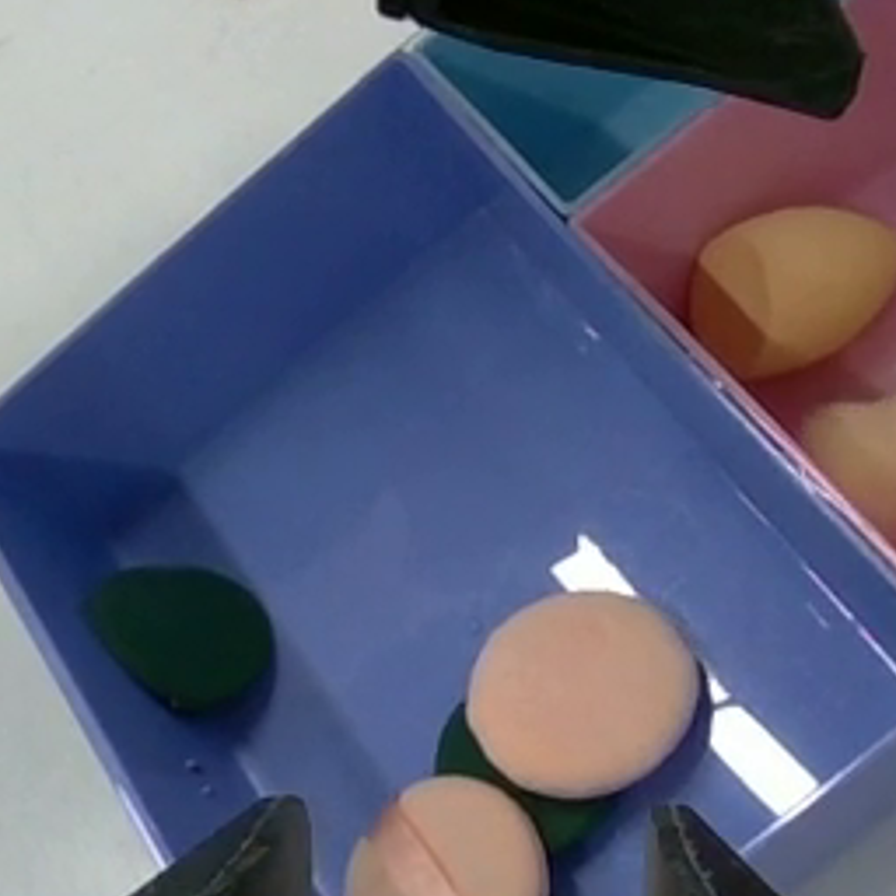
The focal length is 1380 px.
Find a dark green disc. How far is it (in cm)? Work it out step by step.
Pixel: (187, 631)
Endpoints: (129, 571), (247, 690)
Apparent span = √((247 - 129)² + (690 - 571)²) = 168 px
True span ≈ 4.9 cm
Distance = focal length × true span / apparent span = 1380 × 4.9 / 168 = 40.3 cm
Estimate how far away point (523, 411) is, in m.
0.396
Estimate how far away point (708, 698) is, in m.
0.354
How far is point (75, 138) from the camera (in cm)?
48.9
